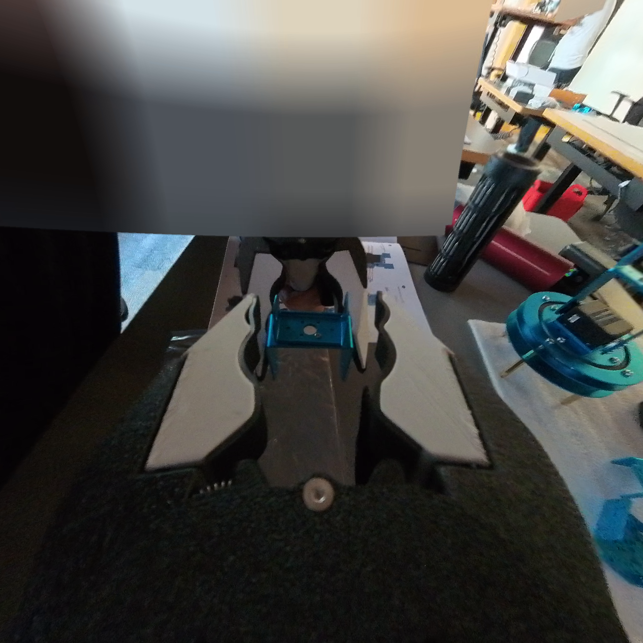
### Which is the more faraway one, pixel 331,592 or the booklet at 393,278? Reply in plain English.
The booklet at 393,278, I'd say.

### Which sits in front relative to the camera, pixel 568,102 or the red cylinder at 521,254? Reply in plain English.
The closer one is the red cylinder at 521,254.

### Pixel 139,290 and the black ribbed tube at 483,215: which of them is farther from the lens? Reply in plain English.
pixel 139,290

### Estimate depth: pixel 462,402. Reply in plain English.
7 cm from the camera.

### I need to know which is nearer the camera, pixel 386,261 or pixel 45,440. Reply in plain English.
pixel 45,440

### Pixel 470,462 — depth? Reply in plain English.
Close to 6 cm.

